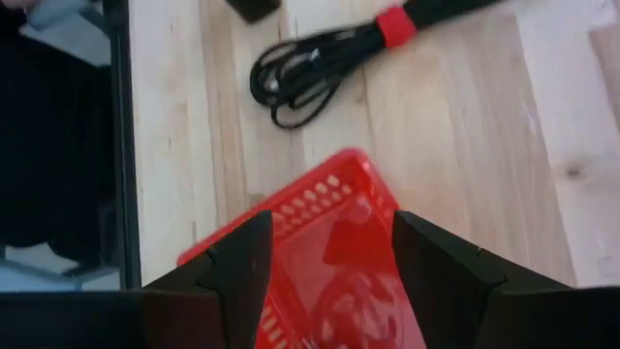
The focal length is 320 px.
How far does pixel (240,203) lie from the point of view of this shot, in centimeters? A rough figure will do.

about 22 centimeters

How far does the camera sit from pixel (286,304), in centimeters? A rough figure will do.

about 20 centimeters

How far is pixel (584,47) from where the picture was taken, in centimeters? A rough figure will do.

about 16 centimeters

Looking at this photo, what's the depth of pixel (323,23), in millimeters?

about 211 millimeters

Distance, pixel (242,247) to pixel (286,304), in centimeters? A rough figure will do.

about 14 centimeters

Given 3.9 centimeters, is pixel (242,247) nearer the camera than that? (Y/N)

N

